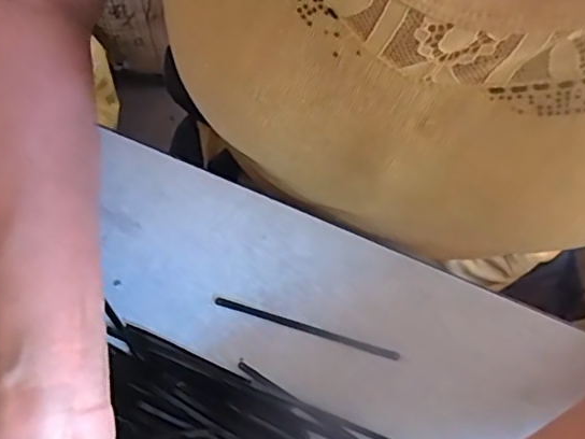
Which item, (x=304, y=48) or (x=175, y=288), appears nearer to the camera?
(x=304, y=48)

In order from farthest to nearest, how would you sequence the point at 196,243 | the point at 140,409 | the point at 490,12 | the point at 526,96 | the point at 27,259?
the point at 196,243, the point at 140,409, the point at 27,259, the point at 526,96, the point at 490,12

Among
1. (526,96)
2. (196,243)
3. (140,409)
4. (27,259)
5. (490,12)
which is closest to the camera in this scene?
(490,12)

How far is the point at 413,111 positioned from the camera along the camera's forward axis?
9.69 inches

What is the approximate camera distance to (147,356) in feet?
1.056

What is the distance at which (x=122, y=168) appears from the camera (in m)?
0.346

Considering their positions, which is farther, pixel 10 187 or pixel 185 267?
pixel 185 267

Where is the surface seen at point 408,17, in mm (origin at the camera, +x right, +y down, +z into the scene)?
(39, -68, 213)

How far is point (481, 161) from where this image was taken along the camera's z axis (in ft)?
0.829

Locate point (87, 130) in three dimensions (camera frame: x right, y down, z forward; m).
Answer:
(-0.101, -0.044, 0.303)

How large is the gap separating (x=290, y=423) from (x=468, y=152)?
16.3 centimetres

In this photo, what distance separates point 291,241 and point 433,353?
0.312 ft

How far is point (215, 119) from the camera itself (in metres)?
0.293

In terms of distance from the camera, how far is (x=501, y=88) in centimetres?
22.8

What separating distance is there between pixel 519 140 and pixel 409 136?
0.042m

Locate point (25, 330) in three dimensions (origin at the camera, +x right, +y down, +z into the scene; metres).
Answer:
(-0.105, 0.044, 0.238)

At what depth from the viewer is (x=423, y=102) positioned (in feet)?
0.794

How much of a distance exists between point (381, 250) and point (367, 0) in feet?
0.518

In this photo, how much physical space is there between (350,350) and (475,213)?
0.102 metres

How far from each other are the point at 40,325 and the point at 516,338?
23.6 centimetres

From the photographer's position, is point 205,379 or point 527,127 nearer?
point 527,127

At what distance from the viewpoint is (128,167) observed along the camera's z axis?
34.7 cm

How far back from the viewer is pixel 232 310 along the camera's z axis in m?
0.333
